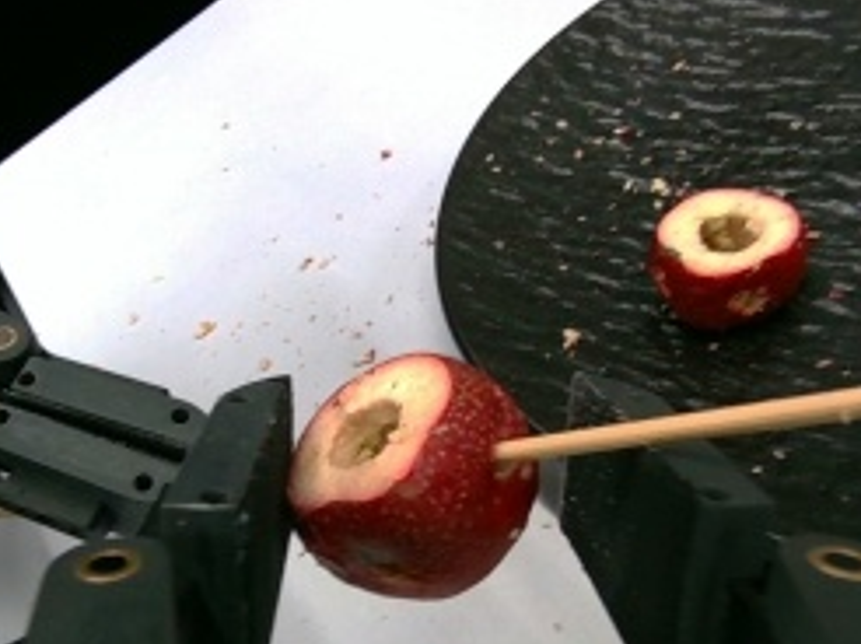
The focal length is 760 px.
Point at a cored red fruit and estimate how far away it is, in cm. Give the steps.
Pixel: (404, 488)
Opposite edges: (292, 476), (537, 476)
Size in the image = 537 - 292 = 245 px
Actual size: about 2.7 cm
Distance = focal length * actual size / size in the image = 760 * 2.7 / 245 = 8.4 cm
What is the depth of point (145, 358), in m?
0.27
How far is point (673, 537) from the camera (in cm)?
7.5
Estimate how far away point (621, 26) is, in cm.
22.6
